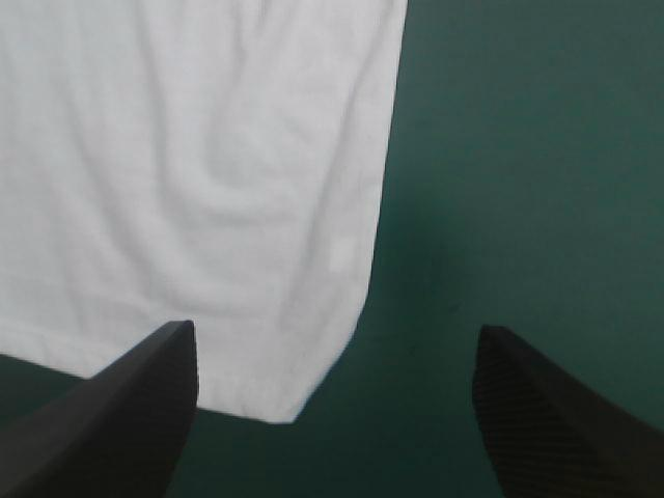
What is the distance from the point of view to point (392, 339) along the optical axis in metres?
0.283

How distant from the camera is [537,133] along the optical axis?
270 mm

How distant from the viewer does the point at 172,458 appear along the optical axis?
0.107 m

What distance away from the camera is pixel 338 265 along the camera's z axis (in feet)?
0.931

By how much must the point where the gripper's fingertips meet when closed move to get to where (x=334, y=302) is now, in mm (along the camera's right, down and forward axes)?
(1, 11, 162)

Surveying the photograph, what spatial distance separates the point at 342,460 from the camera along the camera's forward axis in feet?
0.948

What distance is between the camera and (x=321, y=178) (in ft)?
0.924

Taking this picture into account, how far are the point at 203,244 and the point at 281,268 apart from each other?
0.047 m

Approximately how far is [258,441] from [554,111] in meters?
0.243

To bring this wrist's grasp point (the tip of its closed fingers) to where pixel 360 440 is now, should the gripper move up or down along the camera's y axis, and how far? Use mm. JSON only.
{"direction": "down", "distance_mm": 88}

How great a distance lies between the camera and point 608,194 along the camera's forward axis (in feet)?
0.875

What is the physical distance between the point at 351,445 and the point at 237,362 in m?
0.079

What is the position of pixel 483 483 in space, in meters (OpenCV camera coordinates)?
(0.083, 0.140, 0.280)

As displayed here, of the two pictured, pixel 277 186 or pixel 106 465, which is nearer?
pixel 106 465

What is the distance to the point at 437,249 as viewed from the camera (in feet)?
0.914

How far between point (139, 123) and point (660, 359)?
0.307 meters

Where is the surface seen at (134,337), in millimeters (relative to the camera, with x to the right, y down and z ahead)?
(-113, 65, 298)

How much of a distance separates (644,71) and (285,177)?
7.60 inches

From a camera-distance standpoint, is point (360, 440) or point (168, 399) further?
point (360, 440)

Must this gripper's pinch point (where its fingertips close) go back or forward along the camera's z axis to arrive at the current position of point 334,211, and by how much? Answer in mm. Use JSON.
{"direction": "forward", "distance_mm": 160}

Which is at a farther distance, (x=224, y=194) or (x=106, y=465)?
(x=224, y=194)

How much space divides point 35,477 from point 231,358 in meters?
0.237

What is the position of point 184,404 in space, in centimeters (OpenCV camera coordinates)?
(-3.2, 3.9, 11.3)

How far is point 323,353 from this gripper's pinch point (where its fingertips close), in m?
0.169

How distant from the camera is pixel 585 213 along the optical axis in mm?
268
